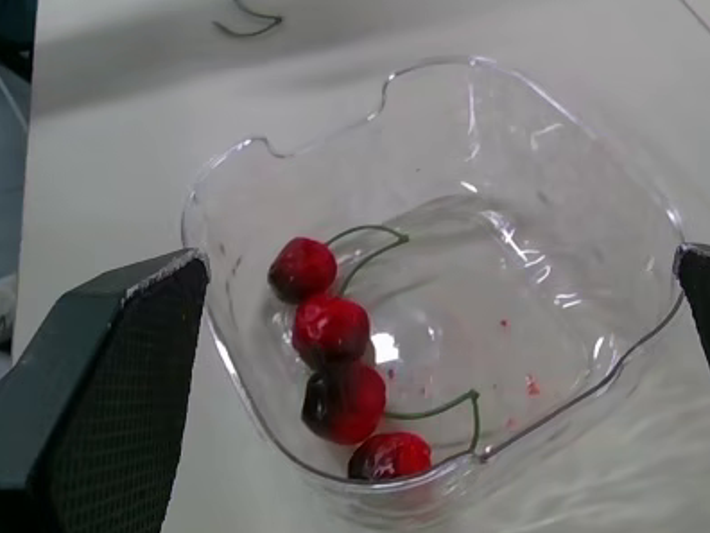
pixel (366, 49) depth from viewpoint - 410 mm
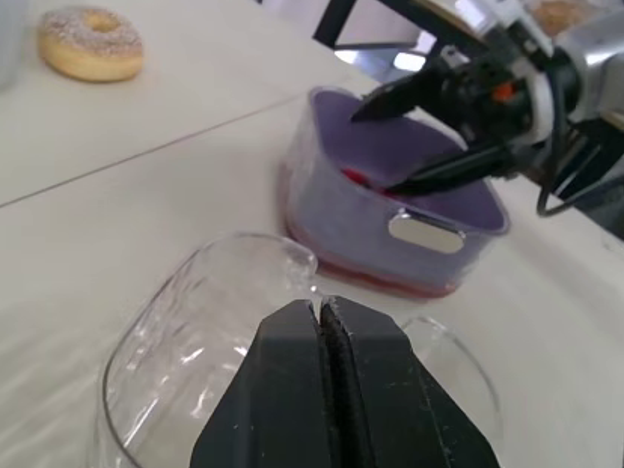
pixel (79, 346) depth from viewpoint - 277 mm
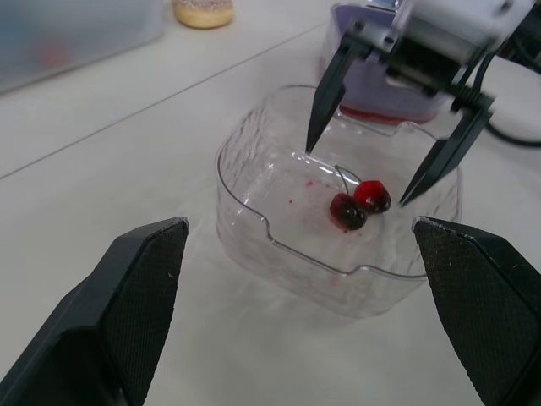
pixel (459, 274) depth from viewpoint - 79 mm
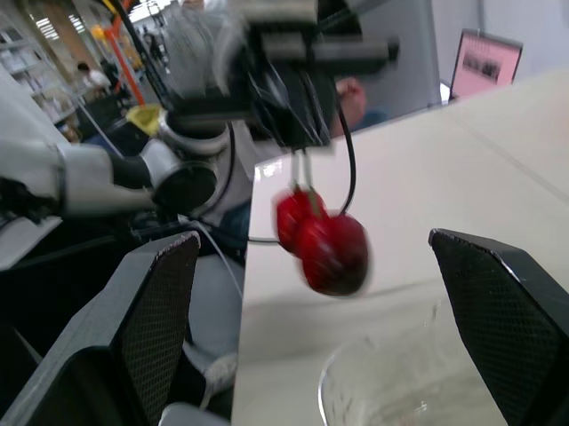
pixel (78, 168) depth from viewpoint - 305 mm
